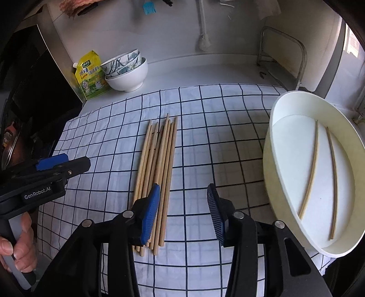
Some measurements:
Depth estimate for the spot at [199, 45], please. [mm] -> Approx. 340 millimetres.
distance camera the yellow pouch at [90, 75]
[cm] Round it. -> Approx. 37 centimetres.
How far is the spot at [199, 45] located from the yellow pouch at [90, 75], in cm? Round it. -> Approx. 39 centimetres.
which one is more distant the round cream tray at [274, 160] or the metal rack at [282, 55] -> The metal rack.
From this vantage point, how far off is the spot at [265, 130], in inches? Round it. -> Approx. 9 inches.
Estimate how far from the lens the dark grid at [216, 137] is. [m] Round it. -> Approx. 0.25 metres.
